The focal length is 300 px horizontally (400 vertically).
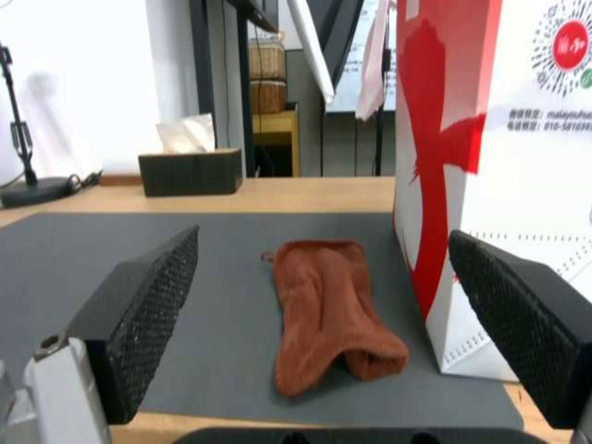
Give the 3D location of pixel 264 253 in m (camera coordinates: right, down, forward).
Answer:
(-0.046, 0.031, 0.431)

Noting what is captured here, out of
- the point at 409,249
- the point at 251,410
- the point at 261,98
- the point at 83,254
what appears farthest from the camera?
the point at 261,98

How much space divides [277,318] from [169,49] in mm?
848

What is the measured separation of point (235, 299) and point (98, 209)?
50.5 centimetres

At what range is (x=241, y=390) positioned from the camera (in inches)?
9.45

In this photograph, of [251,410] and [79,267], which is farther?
[79,267]

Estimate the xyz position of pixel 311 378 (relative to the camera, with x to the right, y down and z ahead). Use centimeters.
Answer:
(1.1, 8.6, 22.4)

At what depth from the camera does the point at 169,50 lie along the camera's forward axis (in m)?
0.919

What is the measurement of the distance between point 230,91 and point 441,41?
108.2 centimetres

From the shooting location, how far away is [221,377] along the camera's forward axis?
252 millimetres

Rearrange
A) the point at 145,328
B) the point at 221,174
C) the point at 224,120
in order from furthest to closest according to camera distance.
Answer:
the point at 224,120 > the point at 221,174 > the point at 145,328

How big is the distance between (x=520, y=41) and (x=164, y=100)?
2.960 ft

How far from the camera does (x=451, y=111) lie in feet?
0.765

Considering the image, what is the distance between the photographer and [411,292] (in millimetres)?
352

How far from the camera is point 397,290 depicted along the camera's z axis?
35.7 cm

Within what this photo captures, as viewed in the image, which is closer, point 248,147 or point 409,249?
point 409,249

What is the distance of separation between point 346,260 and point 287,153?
88.34 inches

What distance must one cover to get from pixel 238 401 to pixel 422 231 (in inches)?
8.18

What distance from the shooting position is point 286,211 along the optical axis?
624 millimetres

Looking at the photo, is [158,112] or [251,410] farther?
[158,112]

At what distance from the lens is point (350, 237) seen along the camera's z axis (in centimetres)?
50.1

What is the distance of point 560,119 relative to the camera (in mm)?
200

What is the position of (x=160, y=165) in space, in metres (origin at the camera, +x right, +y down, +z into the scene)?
(-0.334, -0.109, 0.734)
